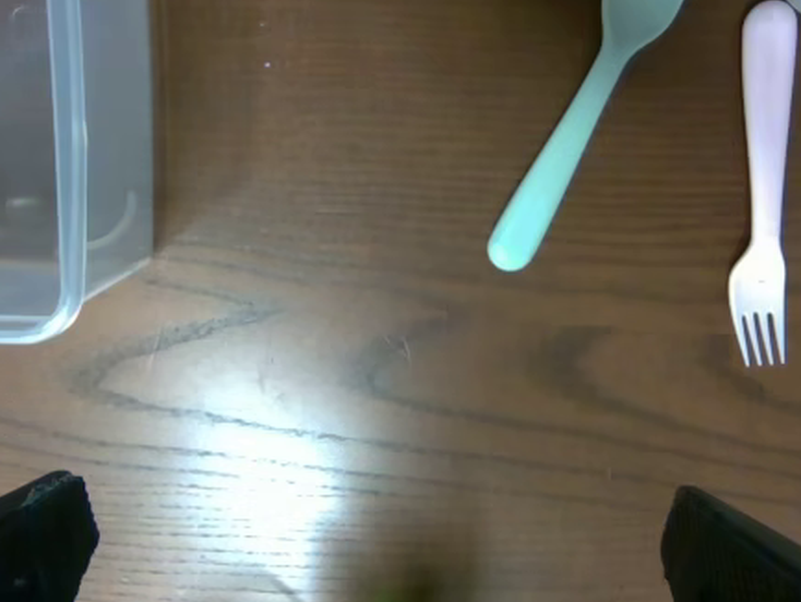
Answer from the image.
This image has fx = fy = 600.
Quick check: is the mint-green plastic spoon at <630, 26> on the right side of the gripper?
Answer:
yes
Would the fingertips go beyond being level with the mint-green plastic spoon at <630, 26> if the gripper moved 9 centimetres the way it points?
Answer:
no
